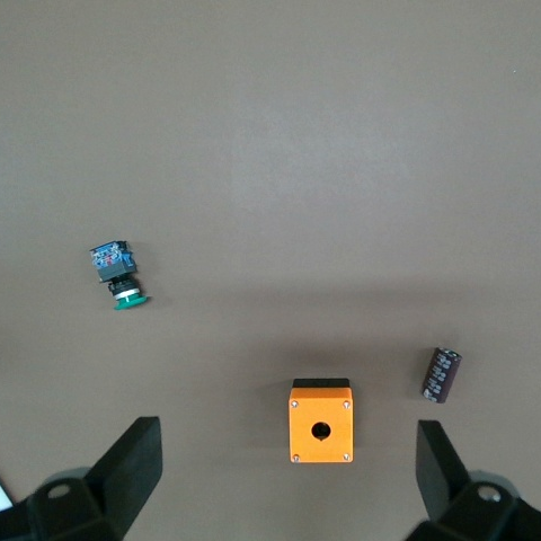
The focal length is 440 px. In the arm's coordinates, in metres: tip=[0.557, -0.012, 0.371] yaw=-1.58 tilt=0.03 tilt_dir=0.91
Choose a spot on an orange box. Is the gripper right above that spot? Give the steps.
Orange box: at (321, 420)
Spot straight below the gripper: (316, 290)
Error right in the image ~ 0.004 m
Error up in the image ~ -0.143 m
Image right, in the arm's axes = (cos(yaw), sin(yaw)) = (cos(-1.58), sin(-1.58)) = (-0.009, -1.000)
Image up, in the arm's axes = (-sin(yaw), cos(yaw)) = (1.000, -0.009)
Move = error right * image right + error up * image up = 0.004 * (-0.009, -1.000) + (-0.143) * (1.000, -0.009) = (-0.143, -0.003) m
Goal = tip + move = (0.557, -0.012) + (-0.143, -0.003) = (0.414, -0.015) m
Distance to move = sqrt((-0.143)**2 + (-0.003)**2) = 0.143 m
Lined up (within 0.02 m)? 0.143 >= 0.02, so no
